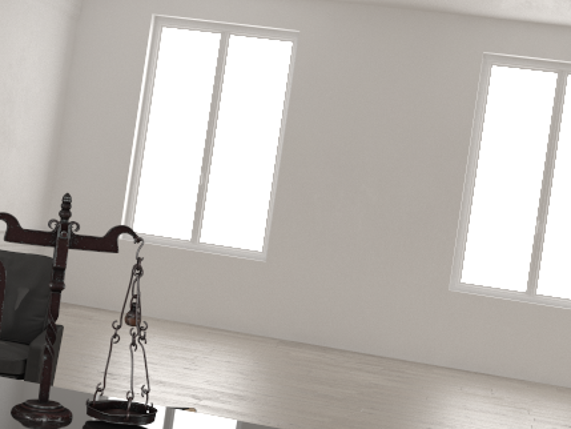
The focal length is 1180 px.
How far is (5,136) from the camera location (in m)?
12.2

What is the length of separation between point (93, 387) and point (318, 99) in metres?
5.80

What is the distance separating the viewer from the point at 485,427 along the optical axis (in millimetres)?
9058

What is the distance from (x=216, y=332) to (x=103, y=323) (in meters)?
1.34

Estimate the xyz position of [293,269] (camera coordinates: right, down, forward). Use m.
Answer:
(0.09, 0.62, 13.17)

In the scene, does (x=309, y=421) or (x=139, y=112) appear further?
(x=139, y=112)

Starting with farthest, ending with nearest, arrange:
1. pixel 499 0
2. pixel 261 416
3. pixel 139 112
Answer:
pixel 139 112
pixel 499 0
pixel 261 416

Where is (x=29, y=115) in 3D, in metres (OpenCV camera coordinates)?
(-2.78, -1.08, 12.74)

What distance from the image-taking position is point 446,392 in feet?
35.2

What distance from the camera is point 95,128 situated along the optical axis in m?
13.6

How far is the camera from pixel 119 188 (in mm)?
13549

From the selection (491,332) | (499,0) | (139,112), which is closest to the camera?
(499,0)

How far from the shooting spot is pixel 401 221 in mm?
12961

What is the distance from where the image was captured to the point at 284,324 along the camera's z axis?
43.2 ft

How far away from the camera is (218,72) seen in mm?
13521

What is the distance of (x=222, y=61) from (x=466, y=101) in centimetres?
282

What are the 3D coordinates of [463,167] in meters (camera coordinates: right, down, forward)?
(1.94, -0.52, 12.86)

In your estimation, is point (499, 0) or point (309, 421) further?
point (499, 0)

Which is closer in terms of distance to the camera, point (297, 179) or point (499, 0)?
point (499, 0)

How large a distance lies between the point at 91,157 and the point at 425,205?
3892mm

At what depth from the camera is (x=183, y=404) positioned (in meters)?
8.05

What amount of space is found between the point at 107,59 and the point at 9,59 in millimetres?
1766

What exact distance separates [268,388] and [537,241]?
464 centimetres
